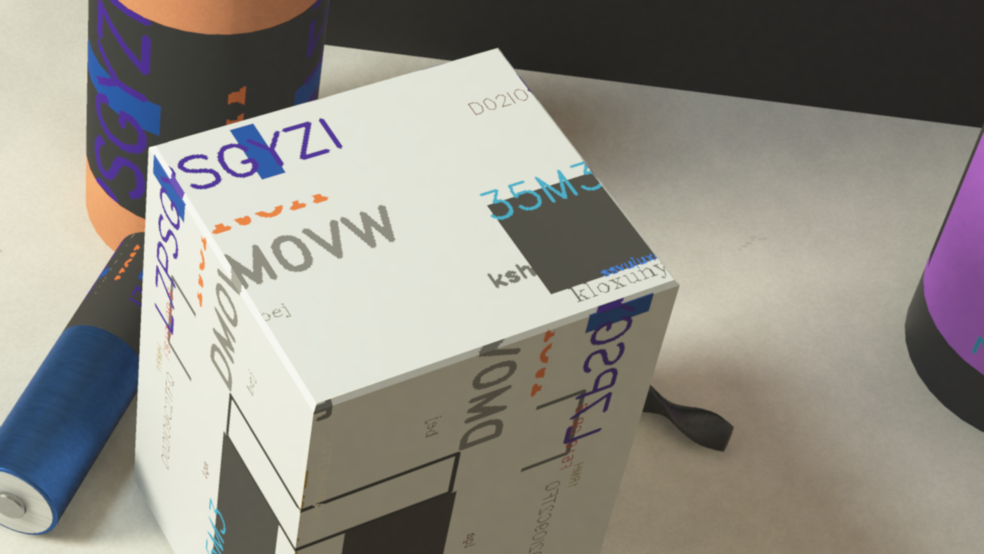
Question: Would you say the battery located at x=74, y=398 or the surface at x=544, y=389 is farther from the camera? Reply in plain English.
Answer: I'd go with the battery located at x=74, y=398.

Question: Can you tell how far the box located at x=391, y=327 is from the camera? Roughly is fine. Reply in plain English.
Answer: That's 361 millimetres.

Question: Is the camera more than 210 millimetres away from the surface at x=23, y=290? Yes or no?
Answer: yes

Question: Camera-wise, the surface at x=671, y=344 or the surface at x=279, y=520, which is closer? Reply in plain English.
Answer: The surface at x=279, y=520 is in front.

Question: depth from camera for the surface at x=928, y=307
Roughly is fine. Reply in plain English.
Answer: Roughly 486 millimetres.

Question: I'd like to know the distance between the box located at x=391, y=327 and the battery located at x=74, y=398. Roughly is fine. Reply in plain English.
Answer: They're about 98 millimetres apart.

